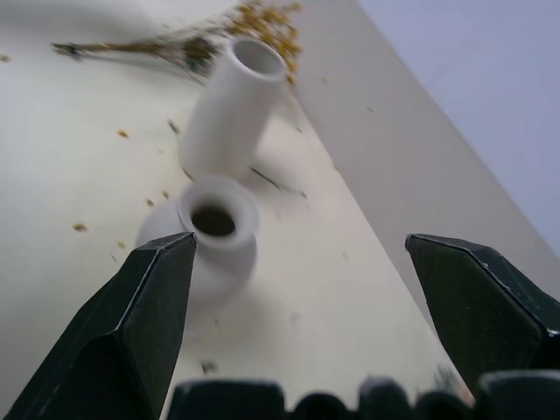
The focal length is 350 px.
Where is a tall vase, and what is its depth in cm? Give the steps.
Pixel: (219, 143)
Endpoints: (206, 173), (265, 44)
Size in pixels = sqrt((265 - 206)**2 + (173 - 44)**2) = 142 px
Physical size ~ 13.4 cm
Depth = focal length * physical size / size in pixels = 350 * 13.4 / 142 = 33.0 cm
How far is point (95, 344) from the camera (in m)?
0.06
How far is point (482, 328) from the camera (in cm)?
7.0
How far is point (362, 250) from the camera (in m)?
0.44
